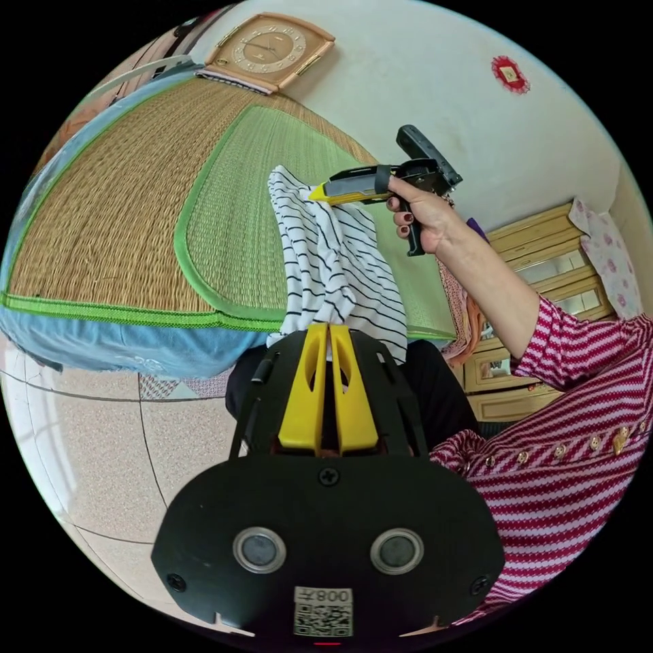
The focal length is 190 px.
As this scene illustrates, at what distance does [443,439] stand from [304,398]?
428 millimetres

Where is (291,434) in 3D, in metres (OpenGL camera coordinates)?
(-0.014, -0.037, -0.062)

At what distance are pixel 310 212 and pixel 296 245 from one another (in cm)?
10.3

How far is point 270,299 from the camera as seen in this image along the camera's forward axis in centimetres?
22.3

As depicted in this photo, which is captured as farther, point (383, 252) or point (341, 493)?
point (383, 252)

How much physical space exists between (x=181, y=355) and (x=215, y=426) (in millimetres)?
554

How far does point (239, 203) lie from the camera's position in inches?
8.89

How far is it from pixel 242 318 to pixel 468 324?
141.5 centimetres

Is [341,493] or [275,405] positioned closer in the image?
[341,493]

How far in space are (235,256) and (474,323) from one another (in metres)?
1.586

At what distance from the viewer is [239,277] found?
20.4 cm

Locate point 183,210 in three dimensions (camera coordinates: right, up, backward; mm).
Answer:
(-182, 151, -166)

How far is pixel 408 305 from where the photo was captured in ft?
1.604

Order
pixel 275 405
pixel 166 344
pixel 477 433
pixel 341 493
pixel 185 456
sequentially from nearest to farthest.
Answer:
pixel 341 493
pixel 275 405
pixel 166 344
pixel 477 433
pixel 185 456

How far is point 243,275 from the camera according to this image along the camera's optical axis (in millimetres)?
208

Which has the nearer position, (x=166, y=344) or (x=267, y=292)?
(x=166, y=344)

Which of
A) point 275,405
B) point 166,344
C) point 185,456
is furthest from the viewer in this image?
point 185,456

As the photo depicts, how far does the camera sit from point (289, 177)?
0.279m

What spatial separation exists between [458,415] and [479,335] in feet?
4.456

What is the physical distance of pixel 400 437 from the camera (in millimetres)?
61

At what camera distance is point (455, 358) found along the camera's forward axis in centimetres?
121.3

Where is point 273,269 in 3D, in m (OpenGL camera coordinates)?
(-0.074, 0.082, -0.237)

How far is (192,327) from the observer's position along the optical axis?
0.159 m
